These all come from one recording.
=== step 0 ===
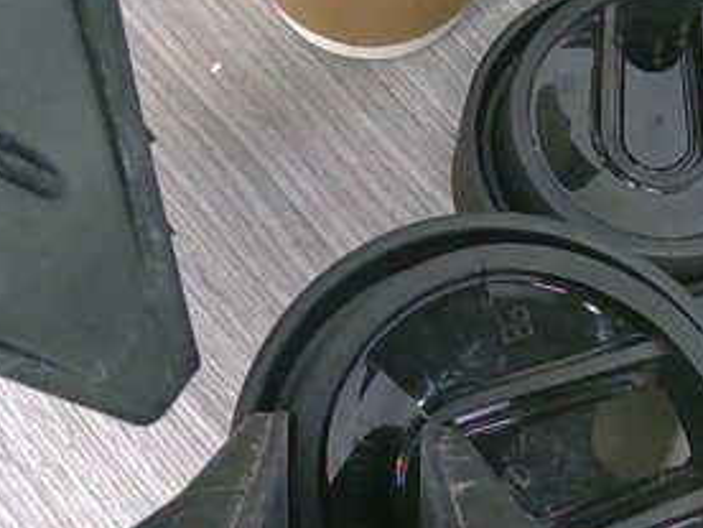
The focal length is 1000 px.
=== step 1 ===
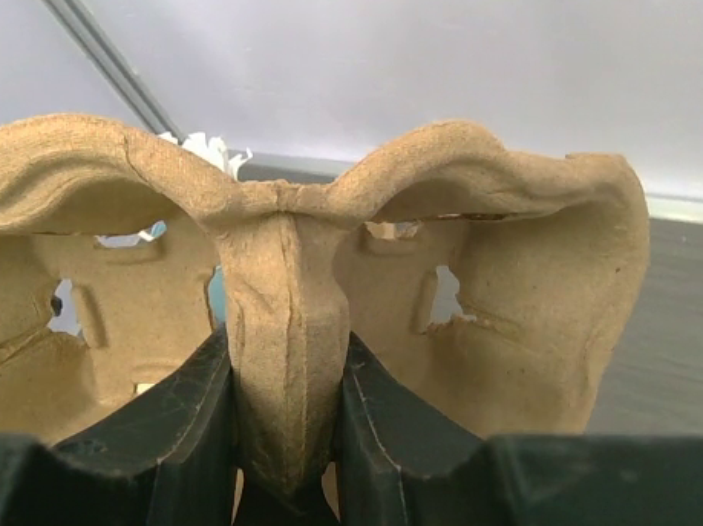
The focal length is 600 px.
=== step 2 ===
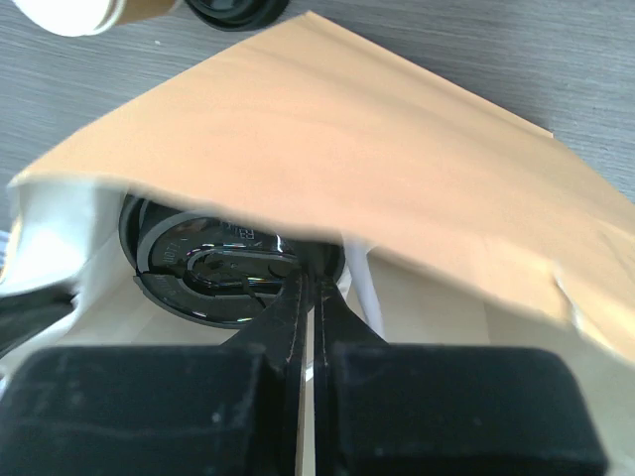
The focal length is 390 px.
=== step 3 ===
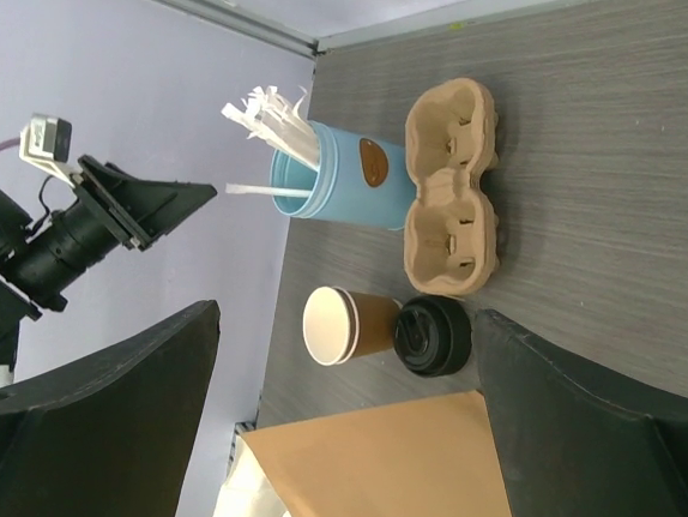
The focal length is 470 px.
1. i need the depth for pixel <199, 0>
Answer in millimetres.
696 mm
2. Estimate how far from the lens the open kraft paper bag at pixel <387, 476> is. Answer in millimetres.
319 mm
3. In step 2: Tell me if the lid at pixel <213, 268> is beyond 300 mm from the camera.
no
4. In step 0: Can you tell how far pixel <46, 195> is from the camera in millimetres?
116 mm
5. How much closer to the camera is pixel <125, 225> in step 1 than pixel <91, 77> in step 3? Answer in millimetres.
524 mm
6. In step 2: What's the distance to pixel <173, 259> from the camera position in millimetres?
146 mm
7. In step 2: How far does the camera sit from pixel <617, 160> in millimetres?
295 mm
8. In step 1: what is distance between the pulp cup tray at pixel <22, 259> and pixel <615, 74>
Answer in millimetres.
527 mm
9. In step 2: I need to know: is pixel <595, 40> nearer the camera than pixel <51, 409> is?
no
